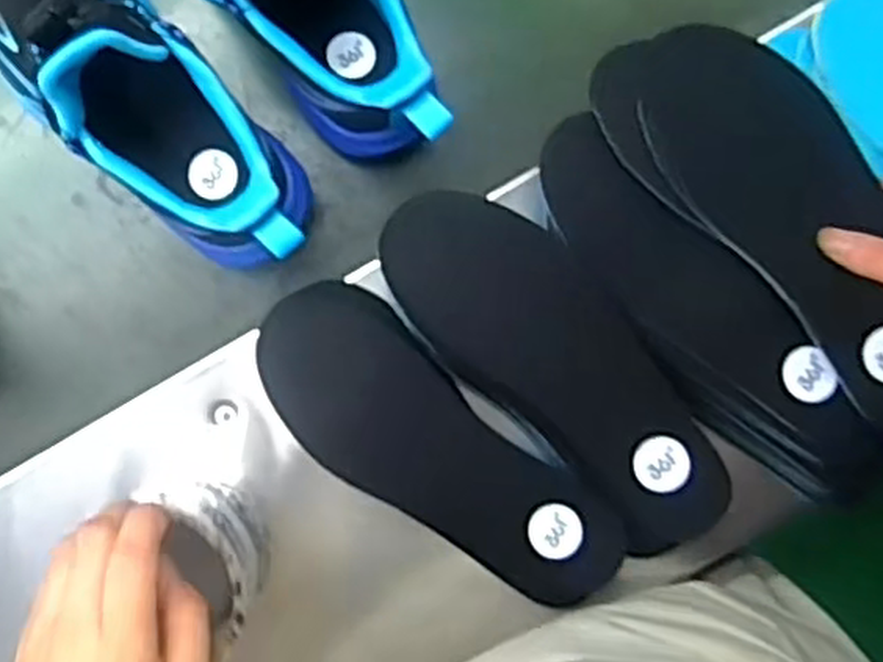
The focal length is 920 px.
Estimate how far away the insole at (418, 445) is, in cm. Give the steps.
Edge pixels: (273, 307), (588, 599)
Real size ≈ 22.8 cm
Size in pixels = √((588 − 273)² + (599 − 307)²) = 430 px
Depth = focal length × real size ÷ size in pixels = 920 × 22.8 ÷ 430 = 48.8 cm
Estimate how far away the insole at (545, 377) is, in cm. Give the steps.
Edge pixels: (413, 197), (697, 537)
Real size ≈ 23.4 cm
Size in pixels = √((697 − 413)² + (537 − 197)²) = 443 px
Depth = focal length × real size ÷ size in pixels = 920 × 23.4 ÷ 443 = 48.6 cm
